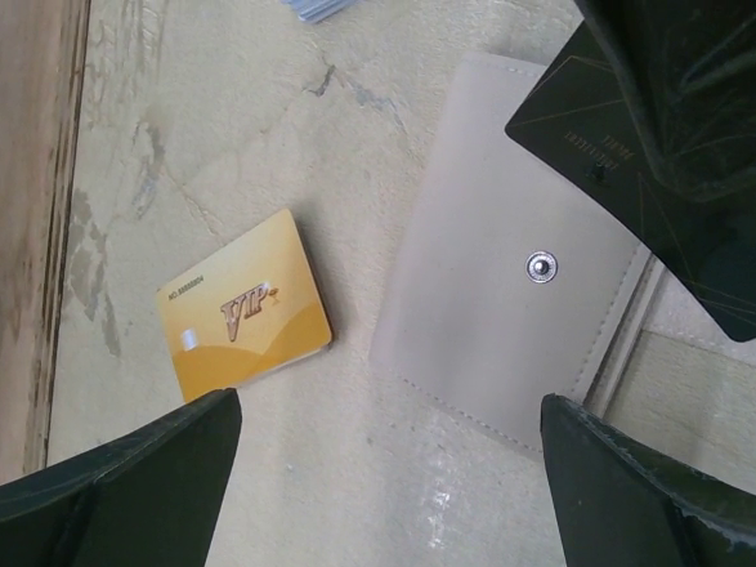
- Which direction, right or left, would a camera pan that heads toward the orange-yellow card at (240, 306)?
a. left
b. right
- a
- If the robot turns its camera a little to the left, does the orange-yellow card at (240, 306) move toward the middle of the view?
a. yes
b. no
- a
